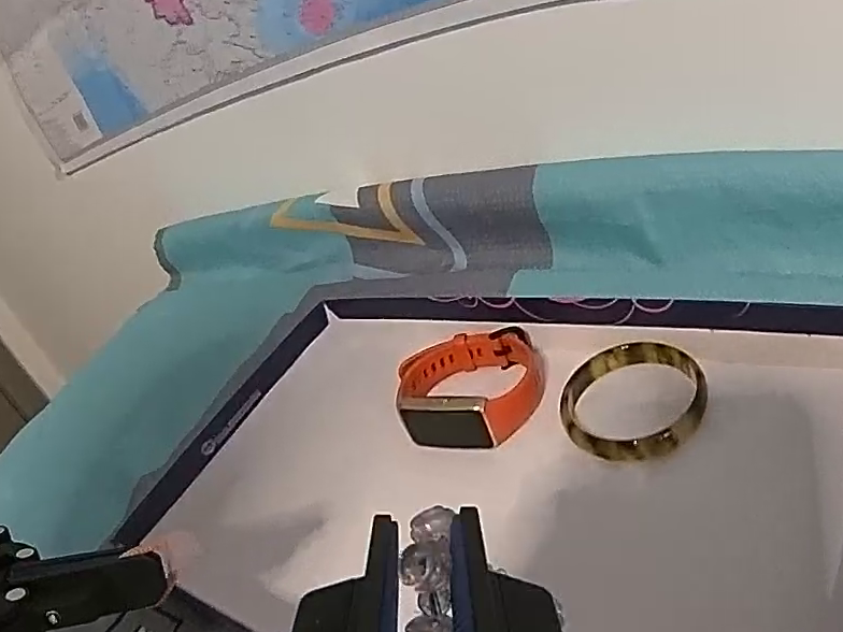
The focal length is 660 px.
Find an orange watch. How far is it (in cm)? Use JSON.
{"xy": [442, 421], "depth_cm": 28.1}
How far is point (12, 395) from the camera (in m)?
1.326
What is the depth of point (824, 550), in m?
0.180
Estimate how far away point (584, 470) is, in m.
0.251
